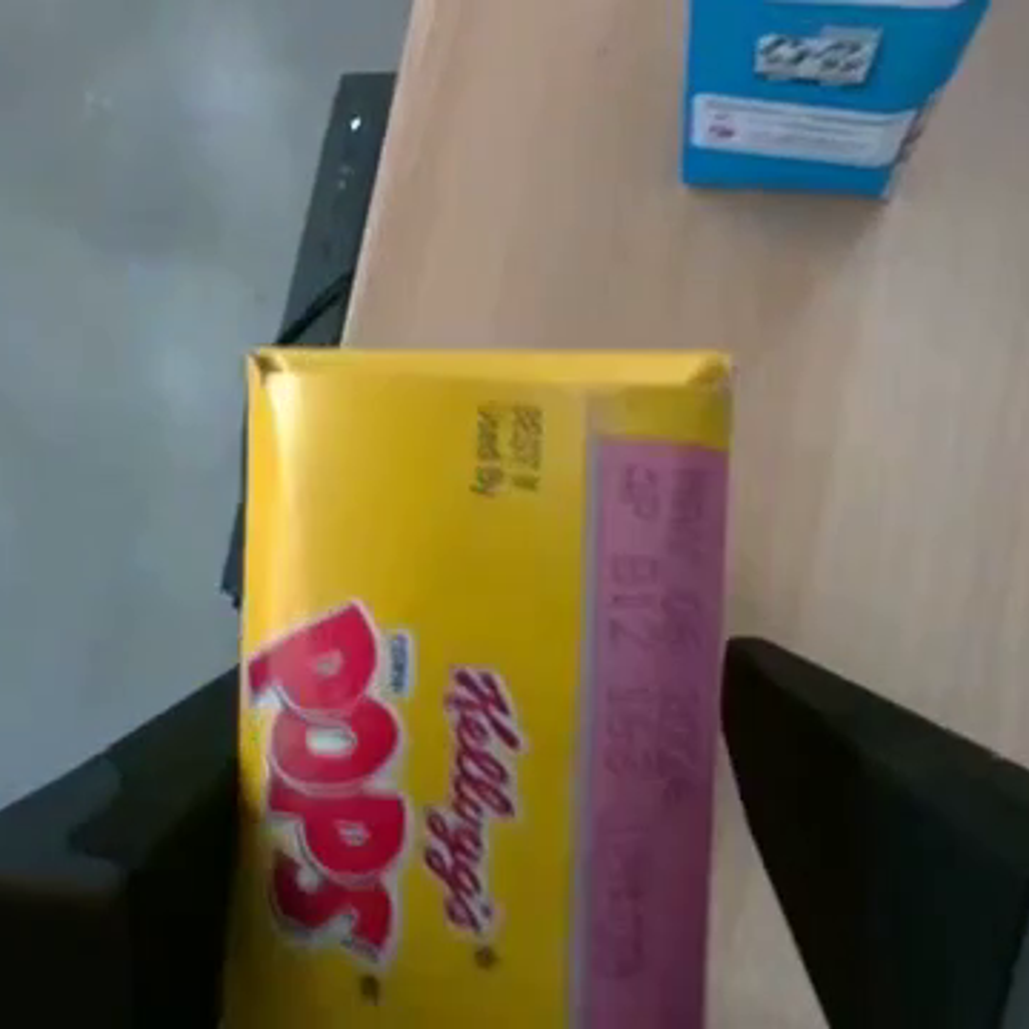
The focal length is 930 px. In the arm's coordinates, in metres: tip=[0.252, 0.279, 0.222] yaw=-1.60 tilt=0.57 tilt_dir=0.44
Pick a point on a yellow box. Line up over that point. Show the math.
Yellow box: at (487, 687)
Where the gripper would land: (534, 682)
Gap right in the picture ≈ 0.005 m (measured in the arm's xy plane; from this camera angle, the point appears left of the landing spot)
Gap up in the picture ≈ 0.001 m
Picture right, in the arm's axes = (cos(yaw), sin(yaw)) = (cos(-1.60), sin(-1.60)) = (-0.029, -1.000)
Picture up, in the arm's axes = (-sin(yaw), cos(yaw)) = (1.000, -0.029)
Move = gap right × picture right + gap up × picture up = 0.005 × (-0.029, -1.000) + 0.001 × (1.000, -0.029) = (0.001, -0.005) m
New position = tip + move = (0.252, 0.279) + (0.001, -0.005) = (0.253, 0.274) m
Distance to move = √(0.001² + (-0.005)²) = 0.005 m
Lined up before moving (within 0.02 m)? 0.005 < 0.02, so yes
